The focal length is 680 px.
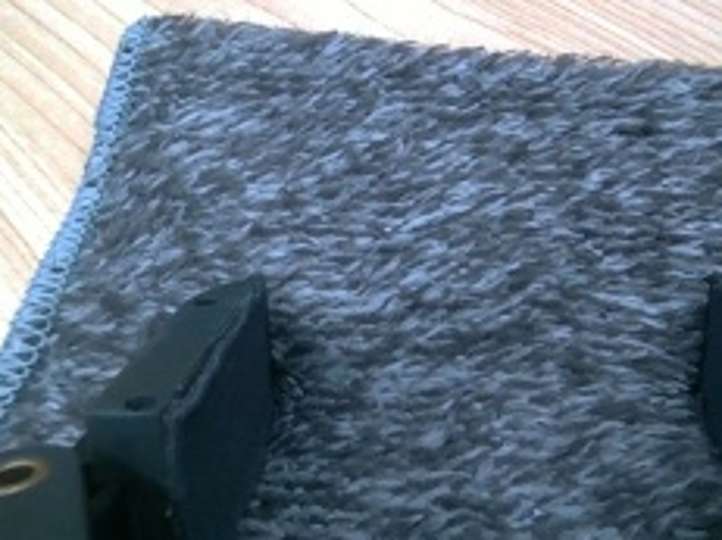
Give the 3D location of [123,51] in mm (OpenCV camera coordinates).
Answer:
(-47, -43, 140)

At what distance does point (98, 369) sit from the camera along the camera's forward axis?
0.10m

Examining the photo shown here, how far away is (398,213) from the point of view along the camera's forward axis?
0.11 m

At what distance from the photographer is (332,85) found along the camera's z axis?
0.13 m

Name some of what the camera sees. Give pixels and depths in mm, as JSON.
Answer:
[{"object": "grey fluffy cloth", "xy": [548, 276], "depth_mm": 101}]

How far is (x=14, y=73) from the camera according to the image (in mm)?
150

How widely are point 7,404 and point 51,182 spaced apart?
4.8cm

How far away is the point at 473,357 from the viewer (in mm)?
97

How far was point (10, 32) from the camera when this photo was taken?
156 millimetres

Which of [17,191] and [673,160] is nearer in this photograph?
[673,160]

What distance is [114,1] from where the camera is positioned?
158 millimetres

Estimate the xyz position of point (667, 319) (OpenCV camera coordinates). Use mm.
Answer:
(45, 7, 96)

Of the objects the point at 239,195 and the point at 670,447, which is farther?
the point at 239,195

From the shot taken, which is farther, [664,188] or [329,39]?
[329,39]

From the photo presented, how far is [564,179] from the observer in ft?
0.36

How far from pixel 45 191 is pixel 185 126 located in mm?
30

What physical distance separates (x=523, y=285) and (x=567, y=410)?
19 millimetres

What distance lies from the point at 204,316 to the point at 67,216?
0.05 meters
